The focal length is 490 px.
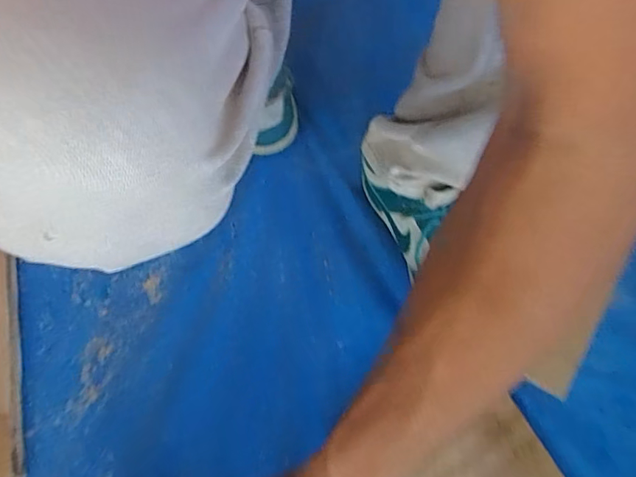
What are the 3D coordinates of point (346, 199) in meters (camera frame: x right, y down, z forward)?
(0.036, -0.047, 0.572)

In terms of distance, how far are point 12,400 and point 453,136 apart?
495mm

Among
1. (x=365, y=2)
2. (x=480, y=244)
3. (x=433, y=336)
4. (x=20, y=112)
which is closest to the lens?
(x=20, y=112)

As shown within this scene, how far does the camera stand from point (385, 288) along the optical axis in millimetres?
523

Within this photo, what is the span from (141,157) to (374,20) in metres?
0.633

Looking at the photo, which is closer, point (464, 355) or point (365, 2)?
point (464, 355)

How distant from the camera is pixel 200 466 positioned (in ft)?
1.610

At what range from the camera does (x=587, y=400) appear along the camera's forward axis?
0.467 metres

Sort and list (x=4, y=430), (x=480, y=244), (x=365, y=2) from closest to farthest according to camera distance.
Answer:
(x=480, y=244) → (x=4, y=430) → (x=365, y=2)

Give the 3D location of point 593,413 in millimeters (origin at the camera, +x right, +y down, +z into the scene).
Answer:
(270, 171, 464)

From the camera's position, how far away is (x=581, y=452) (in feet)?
1.472

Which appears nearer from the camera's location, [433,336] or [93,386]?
[433,336]

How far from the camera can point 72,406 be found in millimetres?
539

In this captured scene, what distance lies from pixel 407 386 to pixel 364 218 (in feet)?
1.116

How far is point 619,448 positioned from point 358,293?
0.290 metres

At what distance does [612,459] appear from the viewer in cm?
44.7

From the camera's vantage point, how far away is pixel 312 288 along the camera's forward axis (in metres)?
0.541

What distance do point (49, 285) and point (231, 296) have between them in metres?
0.209

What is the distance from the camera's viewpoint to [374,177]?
0.487m

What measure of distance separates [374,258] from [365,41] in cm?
35.2

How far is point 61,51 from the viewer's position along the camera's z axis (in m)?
0.159

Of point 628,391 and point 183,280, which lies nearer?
point 628,391

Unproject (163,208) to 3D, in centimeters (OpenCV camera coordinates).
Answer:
(-5.9, -1.2, 19.8)
